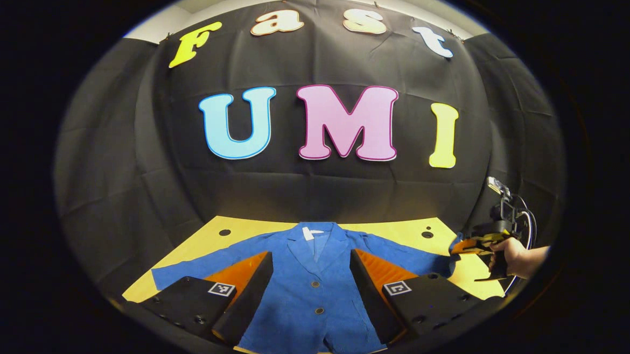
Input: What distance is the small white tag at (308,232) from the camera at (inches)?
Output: 23.3 inches.
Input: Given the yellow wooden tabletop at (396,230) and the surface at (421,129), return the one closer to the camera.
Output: The surface at (421,129).
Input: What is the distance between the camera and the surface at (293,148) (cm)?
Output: 61.4 centimeters.
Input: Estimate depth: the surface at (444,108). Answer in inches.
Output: 19.2 inches.
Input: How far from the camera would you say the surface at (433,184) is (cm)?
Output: 61.4 centimeters.
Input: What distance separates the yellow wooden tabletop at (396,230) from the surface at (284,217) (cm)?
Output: 48.9 centimeters.
